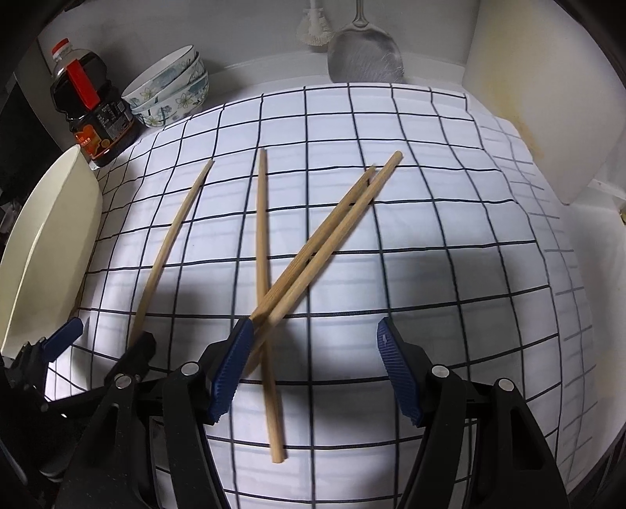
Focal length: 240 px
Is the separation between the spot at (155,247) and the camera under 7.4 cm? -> No
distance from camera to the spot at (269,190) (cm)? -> 18.0 cm
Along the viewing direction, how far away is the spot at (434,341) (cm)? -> 12.4 cm
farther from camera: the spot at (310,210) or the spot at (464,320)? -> The spot at (310,210)
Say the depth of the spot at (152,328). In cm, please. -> 14.1 cm
